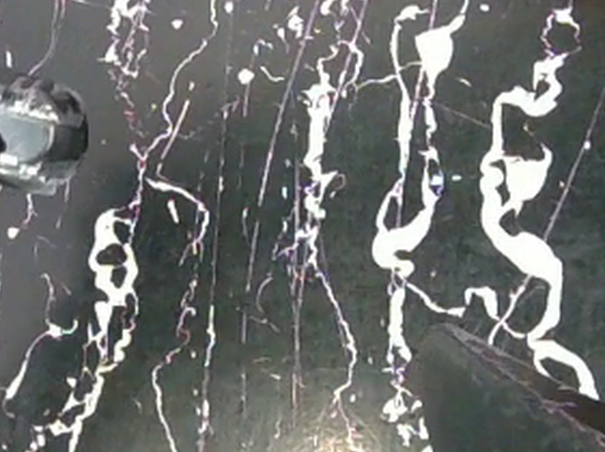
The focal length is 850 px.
Report the depth difference of the spot at (63, 360) with respect to the spot at (586, 287). Tell me briefly.
7.5 centimetres more distance.
What's the depth to the spot at (302, 153)? Tell me briefly.
Maybe 34.2 centimetres.
Estimate the camera's range to the spot at (392, 397). Answer in a sentence.
It's roughly 30.4 centimetres from the lens.
Between the spot at (586, 287) and the spot at (302, 149), what's the distance? Tell me briefly.
About 11.8 centimetres apart.
The spot at (289, 250) is how far from the camera? Tell me briefly.
Maybe 33.4 centimetres.
Give me the depth of the spot at (61, 308). Tell me briefly.
Close to 37.1 centimetres.
What distance separates the spot at (302, 149) from the camera? Tell me briefly.
34.2 centimetres from the camera.
